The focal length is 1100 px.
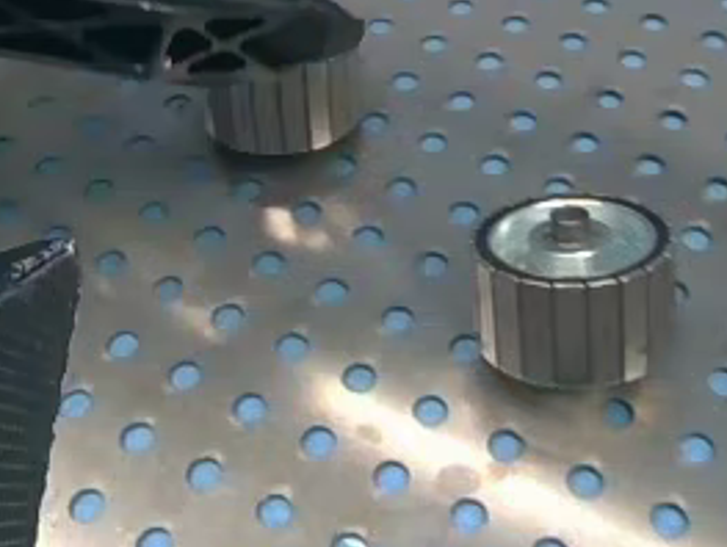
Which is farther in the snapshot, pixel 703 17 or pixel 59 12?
pixel 703 17

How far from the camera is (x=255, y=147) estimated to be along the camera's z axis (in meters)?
0.242

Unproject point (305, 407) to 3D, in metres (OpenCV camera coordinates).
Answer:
(-0.011, 0.026, 0.217)

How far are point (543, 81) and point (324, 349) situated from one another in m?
0.096

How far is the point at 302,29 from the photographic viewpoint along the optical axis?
22.4 cm

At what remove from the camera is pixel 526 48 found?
0.278 meters

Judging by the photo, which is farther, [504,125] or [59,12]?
[504,125]

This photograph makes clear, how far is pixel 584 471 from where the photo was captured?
0.209 meters

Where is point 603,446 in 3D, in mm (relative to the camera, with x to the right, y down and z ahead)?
(45, 32, 211)

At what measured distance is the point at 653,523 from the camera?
203 millimetres

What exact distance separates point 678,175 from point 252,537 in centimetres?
12.5

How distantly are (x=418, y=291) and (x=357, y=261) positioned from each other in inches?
0.60

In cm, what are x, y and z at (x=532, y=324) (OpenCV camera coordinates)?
(3.0, 0.9, 19.9)

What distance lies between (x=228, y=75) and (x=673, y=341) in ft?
0.348

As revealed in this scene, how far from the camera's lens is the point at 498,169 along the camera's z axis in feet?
0.839

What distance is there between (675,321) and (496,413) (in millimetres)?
43

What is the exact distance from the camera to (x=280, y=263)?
239mm

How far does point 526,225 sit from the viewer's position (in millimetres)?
213

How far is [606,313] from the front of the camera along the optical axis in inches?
7.67

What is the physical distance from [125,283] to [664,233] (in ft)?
0.366
